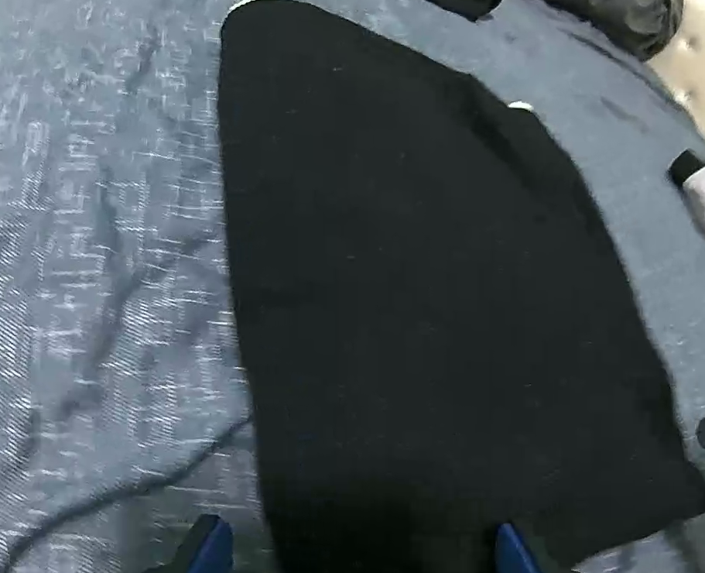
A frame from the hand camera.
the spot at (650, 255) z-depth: 0.372m
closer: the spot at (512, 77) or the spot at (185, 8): The spot at (185, 8)
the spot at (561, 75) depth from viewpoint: 0.548m
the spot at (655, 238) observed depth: 0.397m
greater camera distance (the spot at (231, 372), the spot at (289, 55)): The spot at (289, 55)
